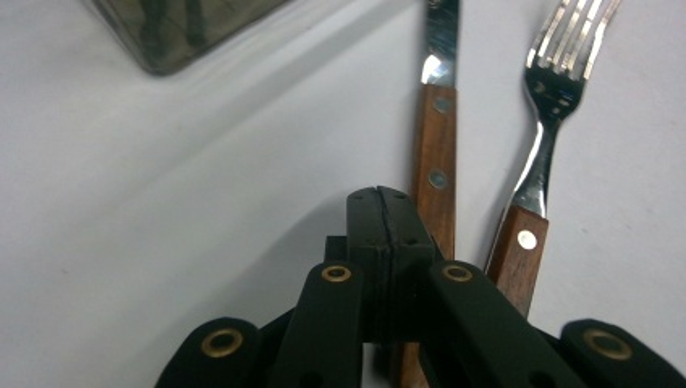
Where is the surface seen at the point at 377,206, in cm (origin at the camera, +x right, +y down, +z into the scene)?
(0.9, 0.3, 9.2)

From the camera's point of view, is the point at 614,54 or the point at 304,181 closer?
the point at 304,181

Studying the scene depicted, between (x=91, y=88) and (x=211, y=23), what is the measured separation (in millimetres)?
50

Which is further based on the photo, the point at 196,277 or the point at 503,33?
the point at 503,33

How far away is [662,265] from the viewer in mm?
118

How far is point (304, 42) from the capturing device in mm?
137

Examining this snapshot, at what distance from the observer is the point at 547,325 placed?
10.9cm

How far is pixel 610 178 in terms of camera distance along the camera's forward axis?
0.13m

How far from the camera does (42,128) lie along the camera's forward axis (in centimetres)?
11.9

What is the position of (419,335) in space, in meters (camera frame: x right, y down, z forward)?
(0.017, 0.031, 0.077)

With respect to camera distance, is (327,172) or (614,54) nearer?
(327,172)

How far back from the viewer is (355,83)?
0.13m

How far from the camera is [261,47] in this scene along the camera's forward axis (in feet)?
0.44

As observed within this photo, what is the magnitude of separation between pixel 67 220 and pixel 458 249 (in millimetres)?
124

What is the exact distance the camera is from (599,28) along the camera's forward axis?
15.0 centimetres

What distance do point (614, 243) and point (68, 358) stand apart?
17.3 centimetres

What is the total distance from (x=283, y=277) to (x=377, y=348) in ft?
0.12

